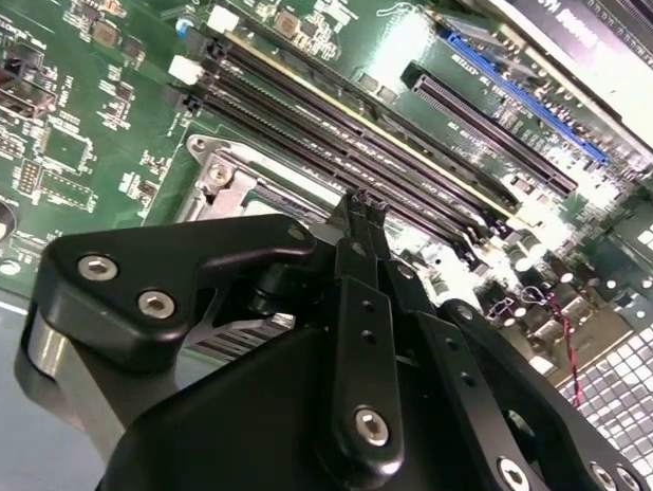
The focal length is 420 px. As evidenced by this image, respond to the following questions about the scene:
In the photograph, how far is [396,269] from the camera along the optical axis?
128 millimetres

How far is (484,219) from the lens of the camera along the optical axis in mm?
189

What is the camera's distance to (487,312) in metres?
0.219

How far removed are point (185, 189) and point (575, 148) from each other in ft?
0.562

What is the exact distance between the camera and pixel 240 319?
10.8cm

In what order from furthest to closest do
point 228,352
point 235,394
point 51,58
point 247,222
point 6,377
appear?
1. point 228,352
2. point 6,377
3. point 51,58
4. point 247,222
5. point 235,394

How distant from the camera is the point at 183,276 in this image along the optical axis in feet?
0.265

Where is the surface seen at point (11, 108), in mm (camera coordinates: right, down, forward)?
(-111, -48, 145)

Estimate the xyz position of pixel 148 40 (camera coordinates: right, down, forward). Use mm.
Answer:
(-64, -73, 147)

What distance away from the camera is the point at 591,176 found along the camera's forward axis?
0.190 metres

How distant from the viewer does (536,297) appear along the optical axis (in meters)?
0.209

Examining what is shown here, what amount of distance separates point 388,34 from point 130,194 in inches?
4.88

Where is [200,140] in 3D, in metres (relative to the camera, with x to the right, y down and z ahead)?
(-0.051, -0.043, 0.169)

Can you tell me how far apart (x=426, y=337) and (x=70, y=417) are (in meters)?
0.073

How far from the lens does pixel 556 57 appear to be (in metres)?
0.092

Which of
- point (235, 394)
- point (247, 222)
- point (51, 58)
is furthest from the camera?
point (51, 58)

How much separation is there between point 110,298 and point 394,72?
0.133 meters

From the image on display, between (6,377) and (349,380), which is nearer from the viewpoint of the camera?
(349,380)

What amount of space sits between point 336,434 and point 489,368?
58mm

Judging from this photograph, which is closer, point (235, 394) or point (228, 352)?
point (235, 394)

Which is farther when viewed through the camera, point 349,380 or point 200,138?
point 200,138

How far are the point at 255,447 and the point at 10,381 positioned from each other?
175mm

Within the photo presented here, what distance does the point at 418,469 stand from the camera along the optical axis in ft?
0.226
